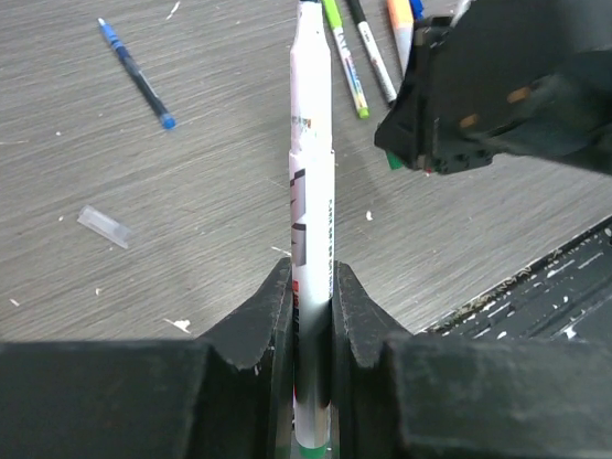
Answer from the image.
**Kindly provide the distance between the spot at 527,328 and the spot at 81,286.
(1) 808 mm
(2) 197 mm
(3) 399 mm**
3

**Give me the range from the camera to the spot at 373,246.
(1) 68 mm
(2) 397 mm
(3) 221 mm
(4) 123 mm**
2

**Range to the spot at 523,199?
(1) 3222 mm
(2) 864 mm
(3) 447 mm
(4) 1668 mm**
3

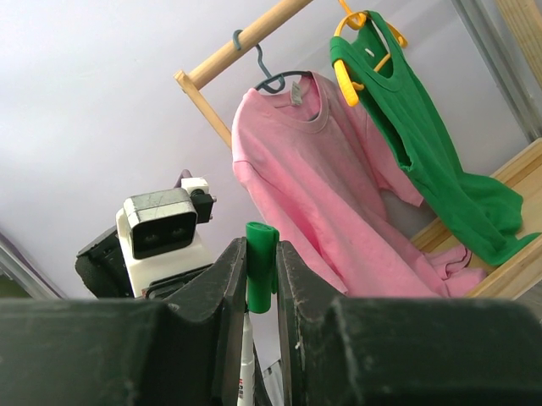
**Kindly provide the distance between the spot at 527,52 and the spot at 69,53.
(1) 801 mm
(2) 380 mm**
1

**Give me the range from the camera to the spot at 328,285.
(1) 167 mm
(2) 91 mm**
2

**Range to the spot at 348,167?
(1) 355 mm
(2) 576 mm**
2

